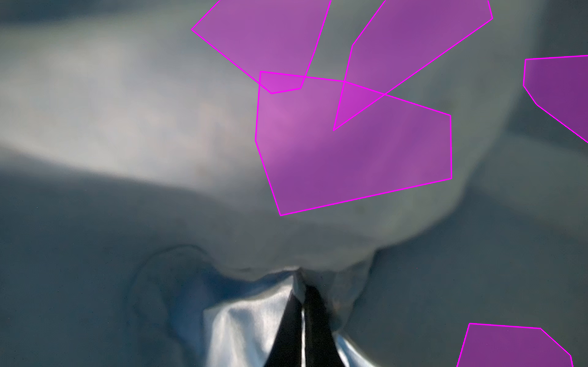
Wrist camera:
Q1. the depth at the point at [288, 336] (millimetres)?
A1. 66

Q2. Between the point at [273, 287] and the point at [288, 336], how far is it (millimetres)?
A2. 50

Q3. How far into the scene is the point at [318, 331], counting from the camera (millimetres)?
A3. 68

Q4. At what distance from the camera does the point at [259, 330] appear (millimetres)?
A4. 120

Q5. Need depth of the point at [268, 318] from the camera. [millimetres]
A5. 117

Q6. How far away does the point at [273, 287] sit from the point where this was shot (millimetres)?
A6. 114

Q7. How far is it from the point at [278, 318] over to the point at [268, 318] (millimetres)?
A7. 6

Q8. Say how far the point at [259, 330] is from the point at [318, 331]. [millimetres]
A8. 70

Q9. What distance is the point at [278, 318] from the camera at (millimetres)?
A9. 115

